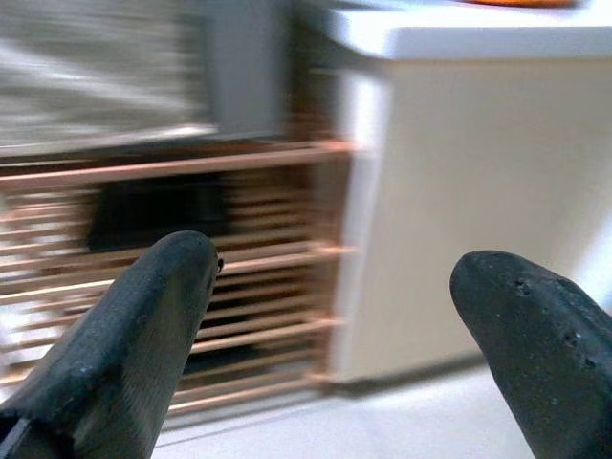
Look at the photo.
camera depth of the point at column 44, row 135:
0.427 m
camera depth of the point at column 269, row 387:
0.864 m
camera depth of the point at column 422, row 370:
0.871 m
